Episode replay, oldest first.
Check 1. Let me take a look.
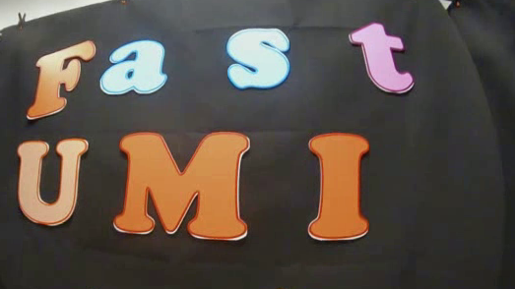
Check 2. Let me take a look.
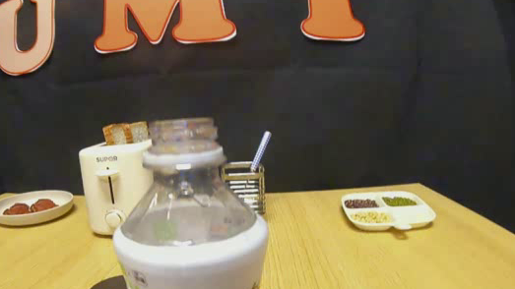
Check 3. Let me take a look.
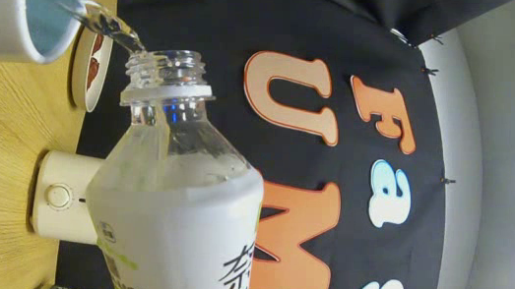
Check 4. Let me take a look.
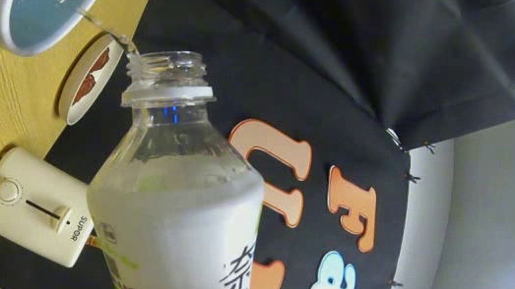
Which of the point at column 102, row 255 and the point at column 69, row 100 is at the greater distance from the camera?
the point at column 102, row 255
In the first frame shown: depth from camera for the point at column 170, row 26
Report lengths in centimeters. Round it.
105 cm
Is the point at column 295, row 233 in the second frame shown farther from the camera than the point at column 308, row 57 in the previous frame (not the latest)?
no
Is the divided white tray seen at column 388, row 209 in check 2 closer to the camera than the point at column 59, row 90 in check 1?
yes
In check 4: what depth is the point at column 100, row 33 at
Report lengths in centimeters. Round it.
46 cm
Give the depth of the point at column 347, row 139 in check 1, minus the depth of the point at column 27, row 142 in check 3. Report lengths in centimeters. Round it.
54 cm
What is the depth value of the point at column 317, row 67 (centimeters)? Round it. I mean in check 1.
93 cm
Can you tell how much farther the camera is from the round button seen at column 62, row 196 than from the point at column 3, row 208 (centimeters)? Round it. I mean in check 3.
8 cm
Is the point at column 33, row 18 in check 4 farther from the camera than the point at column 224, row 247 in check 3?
yes
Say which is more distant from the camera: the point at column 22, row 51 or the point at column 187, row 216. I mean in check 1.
the point at column 22, row 51
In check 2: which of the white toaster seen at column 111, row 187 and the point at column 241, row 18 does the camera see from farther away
the point at column 241, row 18
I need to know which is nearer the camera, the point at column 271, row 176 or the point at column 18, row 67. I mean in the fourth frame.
the point at column 18, row 67
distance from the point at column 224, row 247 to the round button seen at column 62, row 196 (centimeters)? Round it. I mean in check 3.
33 cm
